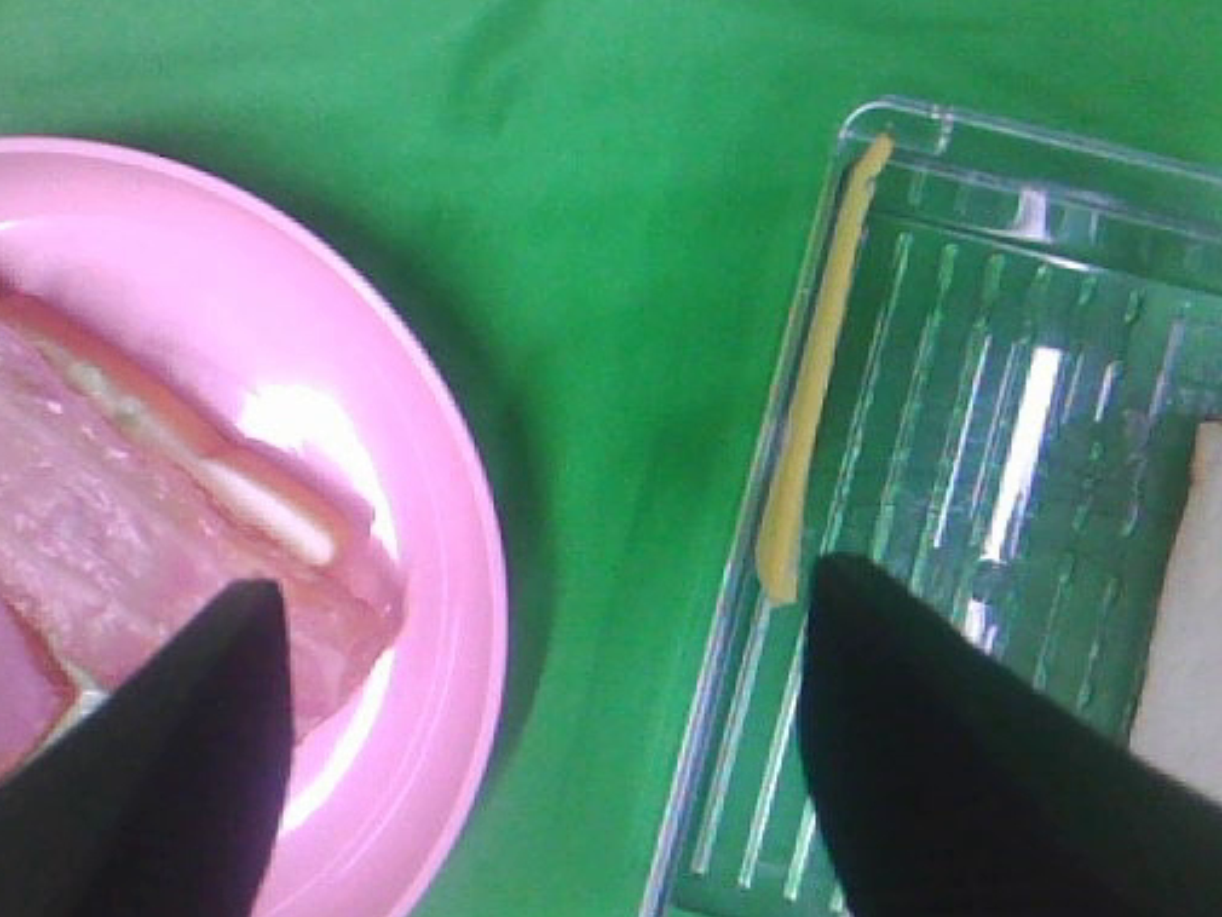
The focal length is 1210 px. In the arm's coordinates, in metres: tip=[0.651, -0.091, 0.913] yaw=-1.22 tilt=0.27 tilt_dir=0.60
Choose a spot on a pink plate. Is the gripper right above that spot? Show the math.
Pink plate: pixel (192, 274)
Spot straight below the gripper: (560, 393)
Offset right in the picture ~ -0.089 m
Offset up in the picture ~ 0.028 m
Picture right, in the arm's axes = (cos(yaw), sin(yaw)) = (cos(-1.22), sin(-1.22)) = (0.344, -0.939)
Picture up, in the arm's axes = (-sin(yaw), cos(yaw)) = (0.939, 0.344)
Move = offset right * picture right + offset up * picture up = -0.089 * (0.344, -0.939) + 0.028 * (0.939, 0.344) = (-0.004, 0.093) m
Goal = tip + move = (0.651, -0.091) + (-0.004, 0.093) = (0.647, 0.002) m
Length of the move = sqrt((-0.004)**2 + 0.093**2) = 0.093 m
Lined up (within 0.02 m)? 0.093 >= 0.02, so no
